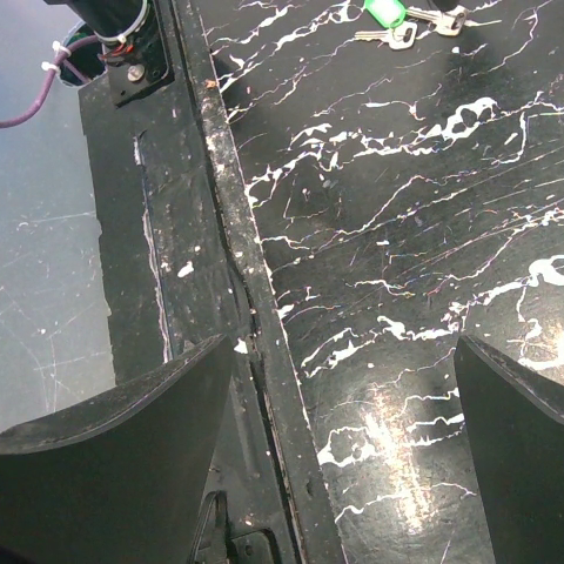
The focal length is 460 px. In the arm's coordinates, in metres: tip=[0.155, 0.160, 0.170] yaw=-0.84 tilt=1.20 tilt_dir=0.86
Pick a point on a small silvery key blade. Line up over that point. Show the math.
Small silvery key blade: at (400, 38)
Spot straight below the gripper: (421, 392)
Gap right in the picture ~ -0.002 m
Gap up in the picture ~ 0.280 m
Picture right, in the arm's axes = (cos(yaw), sin(yaw)) = (cos(-0.84), sin(-0.84)) = (0.667, -0.745)
Picture up, in the arm's axes = (-sin(yaw), cos(yaw)) = (0.745, 0.667)
Move = gap right * picture right + gap up * picture up = -0.002 * (0.667, -0.745) + 0.280 * (0.745, 0.667) = (0.207, 0.188) m
Target = tip + move = (0.155, 0.160) + (0.207, 0.188) = (0.362, 0.348) m
Length of the move = sqrt(0.207**2 + 0.188**2) = 0.280 m
Lined up to begin with (within 0.02 m)? 0.280 >= 0.02, so no
